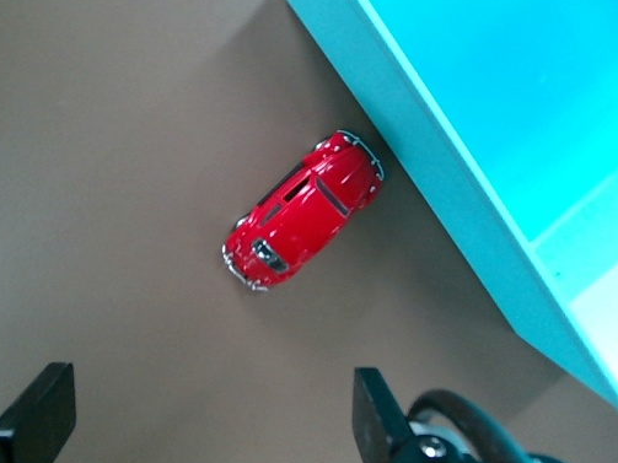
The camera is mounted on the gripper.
which way would the blue box at x=479, y=27 have to go, left or right, to be in the middle of the frame horizontally?
(A) left (B) right
A
I'm trying to figure out the layout here. Is the red beetle toy on the left or the right of the blue box at x=479, y=27 in the photo?
(A) right (B) left
B
From what you can see on screen, is the red beetle toy up or down from the blue box at x=479, y=27?
(A) up (B) down
B
